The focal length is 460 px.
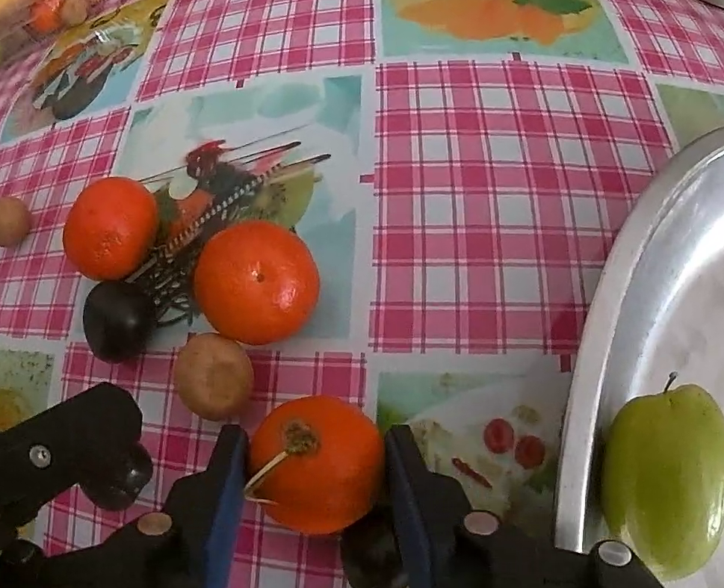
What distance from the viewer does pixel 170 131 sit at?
0.610ft

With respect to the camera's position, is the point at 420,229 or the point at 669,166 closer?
the point at 669,166

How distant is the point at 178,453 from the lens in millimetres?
136

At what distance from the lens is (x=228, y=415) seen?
0.416 ft

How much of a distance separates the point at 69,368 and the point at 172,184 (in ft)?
0.286

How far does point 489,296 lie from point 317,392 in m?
0.061

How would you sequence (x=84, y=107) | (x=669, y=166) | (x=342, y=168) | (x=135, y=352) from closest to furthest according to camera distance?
(x=669, y=166) < (x=135, y=352) < (x=342, y=168) < (x=84, y=107)

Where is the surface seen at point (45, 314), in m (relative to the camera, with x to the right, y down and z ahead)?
(-0.136, 0.007, 0.164)

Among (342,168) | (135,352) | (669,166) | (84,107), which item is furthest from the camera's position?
(84,107)

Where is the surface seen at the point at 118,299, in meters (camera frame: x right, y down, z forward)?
(-0.080, 0.001, 0.137)

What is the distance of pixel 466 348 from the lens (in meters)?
0.134

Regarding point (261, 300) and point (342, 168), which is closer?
point (261, 300)

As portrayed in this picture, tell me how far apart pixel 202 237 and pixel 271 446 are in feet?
0.299

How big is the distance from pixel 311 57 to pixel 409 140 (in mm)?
68

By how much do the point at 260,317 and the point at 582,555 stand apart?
0.327ft

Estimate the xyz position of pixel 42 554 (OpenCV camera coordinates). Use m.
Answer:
(-0.058, 0.048, 0.059)

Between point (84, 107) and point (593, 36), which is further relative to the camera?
point (84, 107)

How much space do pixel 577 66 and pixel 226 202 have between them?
0.521 ft

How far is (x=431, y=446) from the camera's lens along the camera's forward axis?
0.414ft

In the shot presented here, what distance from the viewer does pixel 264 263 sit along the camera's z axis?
0.402 ft

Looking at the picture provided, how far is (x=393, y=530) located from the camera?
0.345ft

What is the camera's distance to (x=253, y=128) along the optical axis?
0.177m

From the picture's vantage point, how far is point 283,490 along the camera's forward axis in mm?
100
